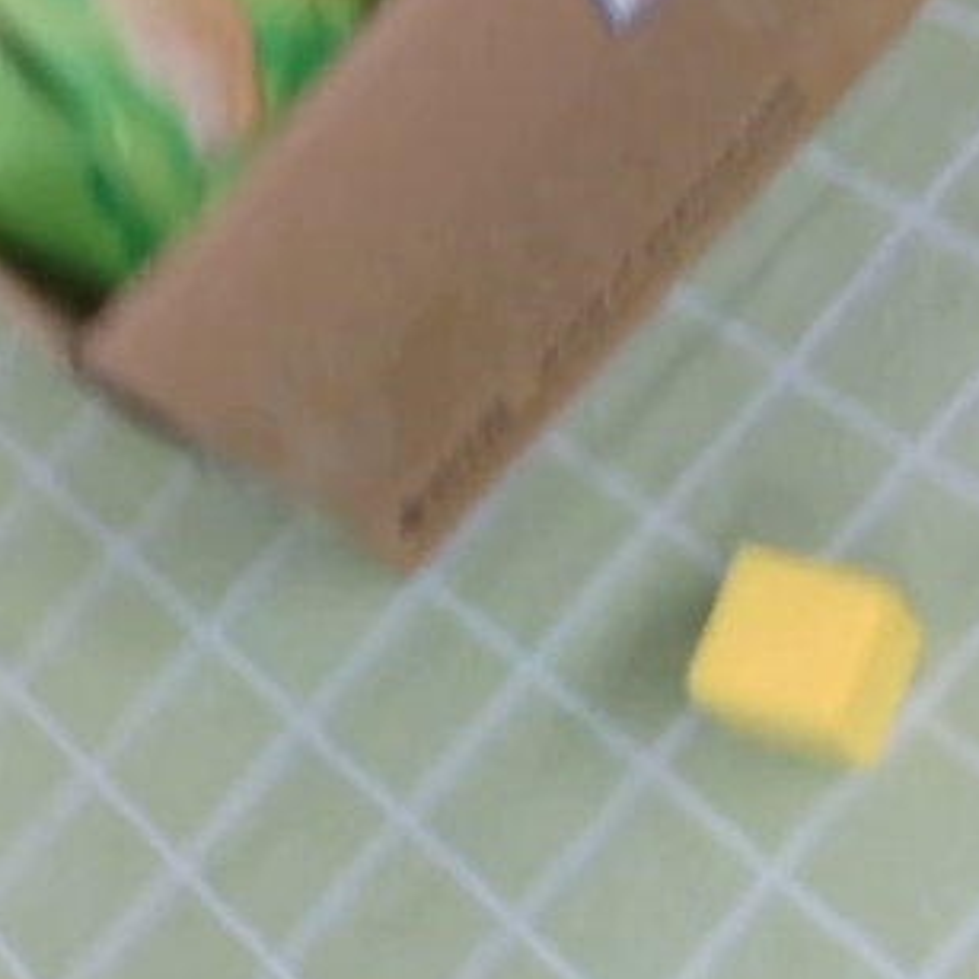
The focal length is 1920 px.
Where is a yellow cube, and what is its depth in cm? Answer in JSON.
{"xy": [808, 652], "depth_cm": 41.5}
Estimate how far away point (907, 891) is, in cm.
42.6
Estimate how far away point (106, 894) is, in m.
0.505
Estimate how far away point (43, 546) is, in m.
0.550
